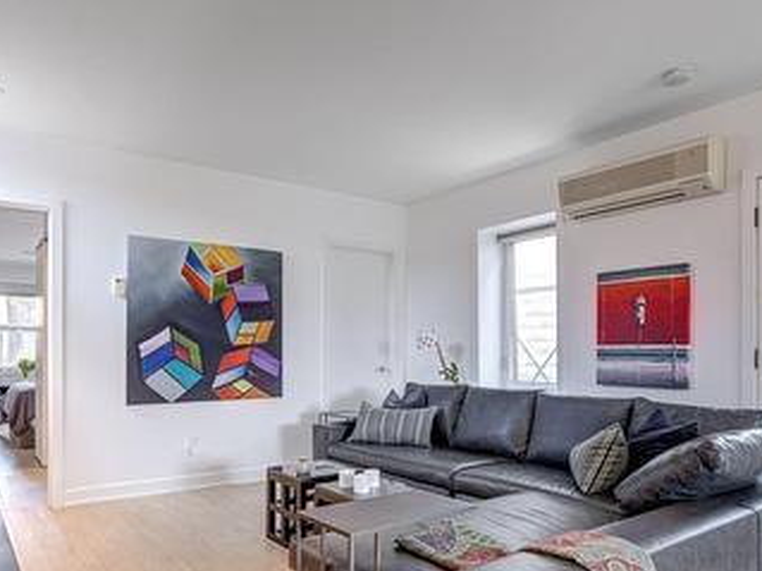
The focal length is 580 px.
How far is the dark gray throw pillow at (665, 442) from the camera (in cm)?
253.9
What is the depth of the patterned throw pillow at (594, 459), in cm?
263.1
